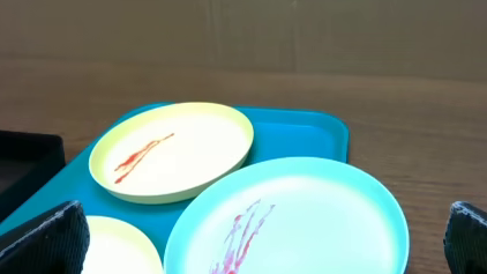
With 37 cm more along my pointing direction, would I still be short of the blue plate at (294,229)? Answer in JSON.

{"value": false}

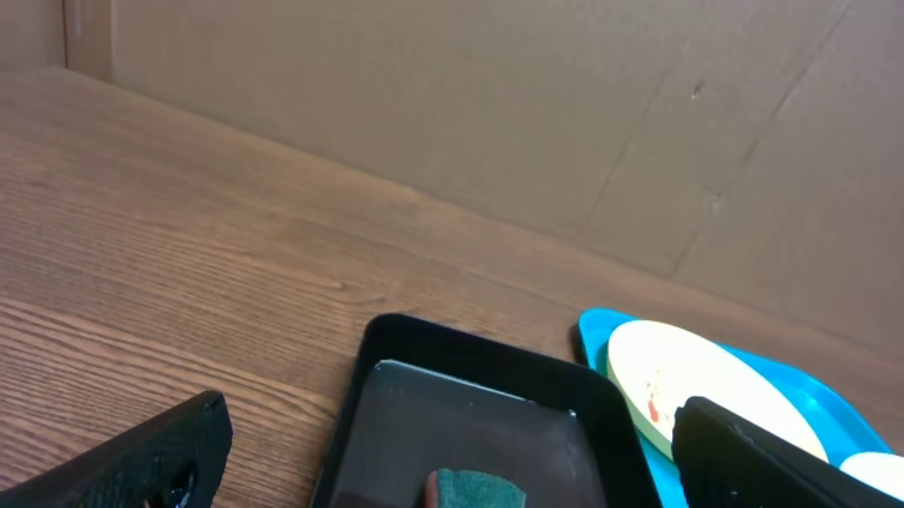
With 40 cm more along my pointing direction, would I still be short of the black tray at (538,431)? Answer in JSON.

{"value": false}

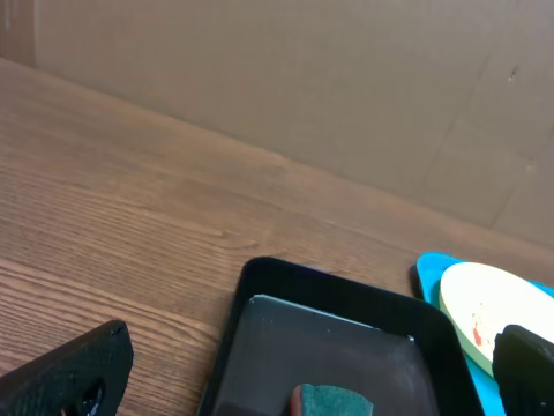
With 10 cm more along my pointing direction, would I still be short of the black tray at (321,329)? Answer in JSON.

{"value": true}

